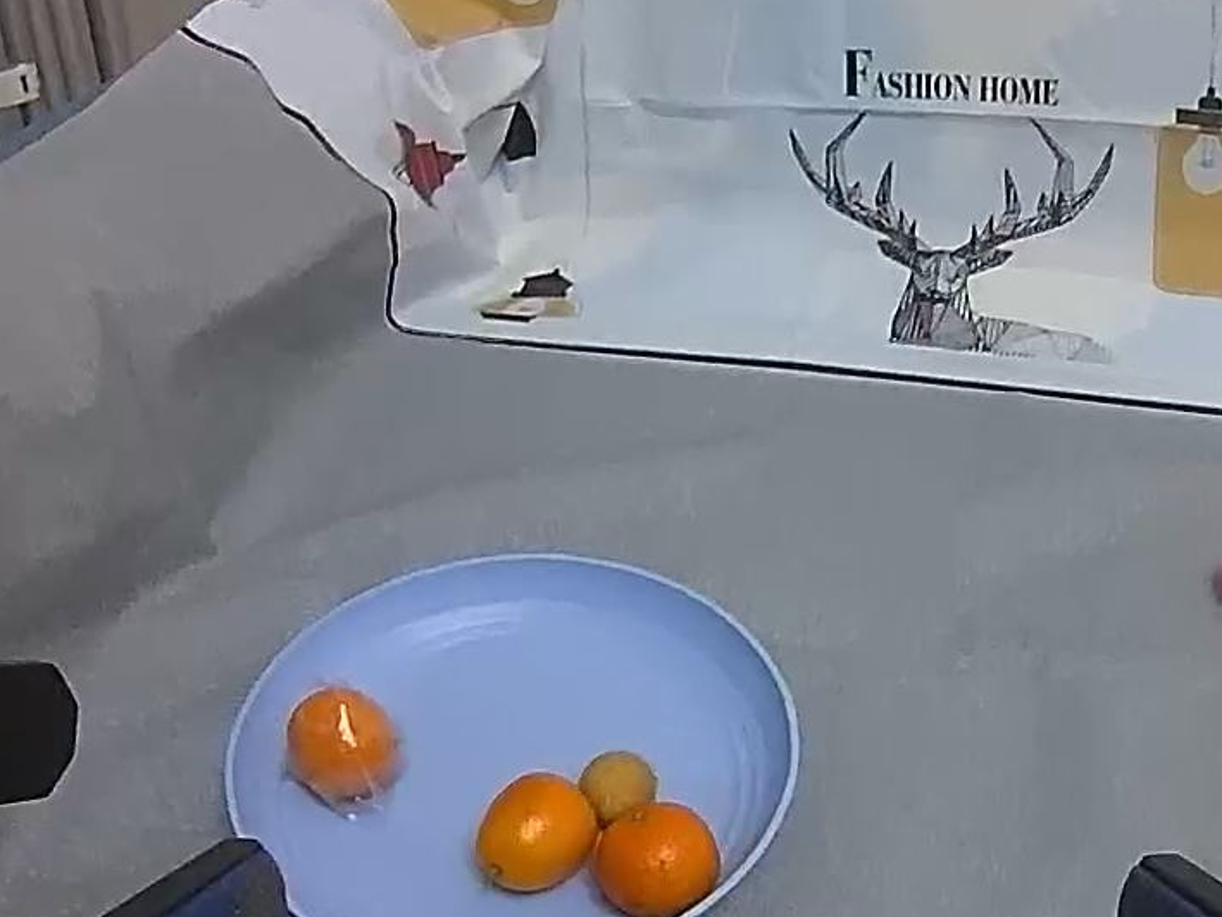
| the orange @ (652, 864) width estimate (cm) | 3.9 |
| further back: the light blue plate @ (509, 671) or the orange @ (652, 864) | light blue plate |
